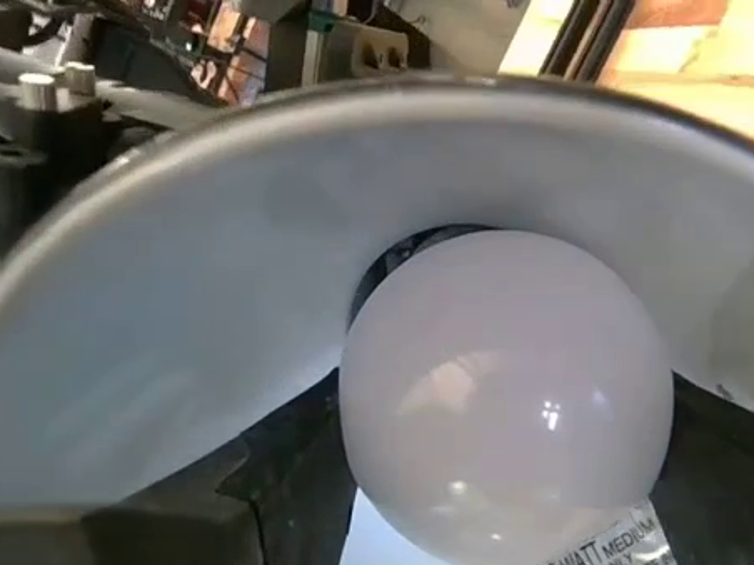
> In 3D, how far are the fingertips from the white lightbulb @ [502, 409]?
The fingertips are 1.4 in from the white lightbulb @ [502, 409].
